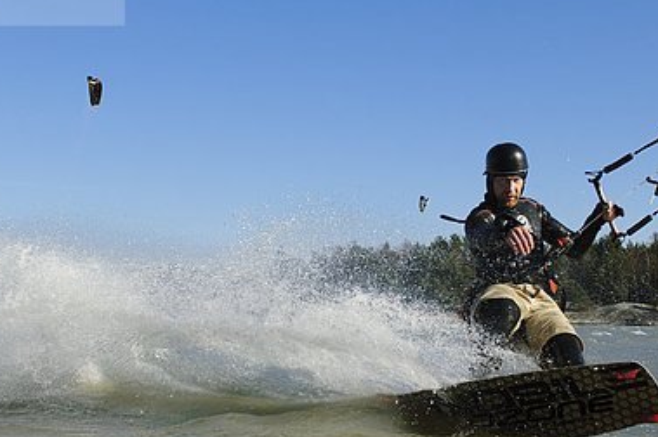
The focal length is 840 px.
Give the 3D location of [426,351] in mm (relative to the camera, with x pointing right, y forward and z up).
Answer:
(981, 8418, -1341)

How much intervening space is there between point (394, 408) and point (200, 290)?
5.34 metres

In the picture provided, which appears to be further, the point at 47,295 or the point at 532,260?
the point at 47,295

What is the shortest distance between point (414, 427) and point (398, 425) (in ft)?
0.44

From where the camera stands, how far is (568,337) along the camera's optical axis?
7070 millimetres

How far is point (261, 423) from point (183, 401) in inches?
86.6

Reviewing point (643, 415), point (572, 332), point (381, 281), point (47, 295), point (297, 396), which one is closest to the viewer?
point (643, 415)

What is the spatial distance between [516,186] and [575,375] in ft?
7.94

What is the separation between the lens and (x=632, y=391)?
6013 mm

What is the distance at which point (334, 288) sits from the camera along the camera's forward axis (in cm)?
1059

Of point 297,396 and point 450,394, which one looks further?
point 297,396

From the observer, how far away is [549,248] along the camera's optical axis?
25.9 feet

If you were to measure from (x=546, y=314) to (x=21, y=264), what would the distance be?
257 inches

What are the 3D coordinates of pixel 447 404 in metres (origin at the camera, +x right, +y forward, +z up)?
(0.95, 6.68, -1.50)

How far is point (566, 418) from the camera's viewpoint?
6199mm

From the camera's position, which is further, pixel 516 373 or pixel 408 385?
pixel 408 385

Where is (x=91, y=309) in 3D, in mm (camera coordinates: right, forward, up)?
(-2859, 10344, -1105)

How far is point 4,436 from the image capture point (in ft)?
19.5

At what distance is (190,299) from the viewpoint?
11.8 meters

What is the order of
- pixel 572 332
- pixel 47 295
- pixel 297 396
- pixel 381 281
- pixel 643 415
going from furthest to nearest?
pixel 381 281 → pixel 47 295 → pixel 297 396 → pixel 572 332 → pixel 643 415

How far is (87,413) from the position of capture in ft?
24.3

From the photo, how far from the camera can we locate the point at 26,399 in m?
8.24

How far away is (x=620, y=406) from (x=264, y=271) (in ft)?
21.0
